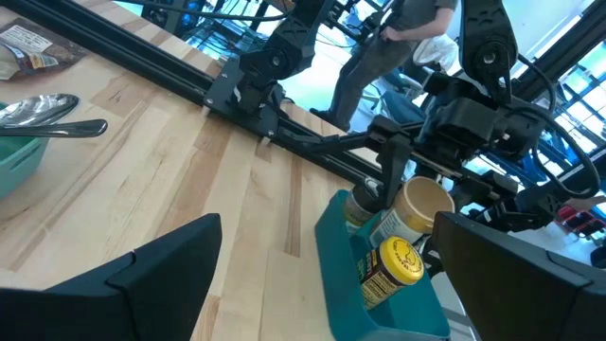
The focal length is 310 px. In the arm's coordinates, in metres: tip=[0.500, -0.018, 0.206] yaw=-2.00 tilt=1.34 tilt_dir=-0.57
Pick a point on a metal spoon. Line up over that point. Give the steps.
Metal spoon: at (43, 109)
Going straight down, the gripper lands: below the picture
Gap right in the picture: about -0.181 m
Gap up in the picture: about 0.153 m
Picture right, in the arm's axes = (cos(yaw), sin(yaw)) = (cos(-2.00), sin(-2.00)) = (-0.416, -0.909)
Picture up, in the arm's axes = (-sin(yaw), cos(yaw)) = (0.909, -0.416)
Move = gap right * picture right + gap up * picture up = -0.181 * (-0.416, -0.909) + 0.153 * (0.909, -0.416) = (0.214, 0.101) m
New position = tip + move = (0.500, -0.018) + (0.214, 0.101) = (0.714, 0.083) m
Distance to move = sqrt(0.214^2 + 0.101^2) = 0.237 m
Lined up already (within 0.02 m)? 0.237 >= 0.02, so no
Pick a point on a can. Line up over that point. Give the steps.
Can: at (390, 268)
Going straight down, the gripper lands: below the picture
Gap right in the picture: about 0.152 m
Gap up in the picture: about 0.115 m
Picture right, in the arm's axes = (cos(yaw), sin(yaw)) = (cos(-2.00), sin(-2.00)) = (-0.416, -0.909)
Picture up, in the arm's axes = (-sin(yaw), cos(yaw)) = (0.909, -0.416)
Move = gap right * picture right + gap up * picture up = 0.152 * (-0.416, -0.909) + 0.115 * (0.909, -0.416) = (0.041, -0.186) m
New position = tip + move = (0.500, -0.018) + (0.041, -0.186) = (0.541, -0.204) m
Distance to move = sqrt(0.041^2 + (-0.186)^2) = 0.190 m
Lined up already (within 0.02 m)? 0.190 >= 0.02, so no
